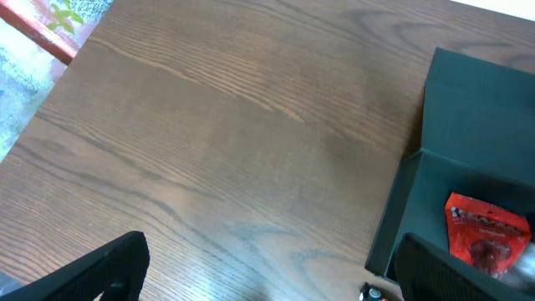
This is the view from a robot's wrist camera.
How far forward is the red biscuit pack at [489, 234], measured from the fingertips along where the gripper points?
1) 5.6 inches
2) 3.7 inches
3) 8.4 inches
3) 8.4 inches
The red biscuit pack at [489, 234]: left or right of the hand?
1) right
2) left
1) right
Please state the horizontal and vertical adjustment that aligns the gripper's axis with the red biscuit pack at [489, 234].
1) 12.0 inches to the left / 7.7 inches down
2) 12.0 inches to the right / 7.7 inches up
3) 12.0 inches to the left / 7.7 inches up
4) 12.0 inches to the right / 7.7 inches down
4) 12.0 inches to the right / 7.7 inches down
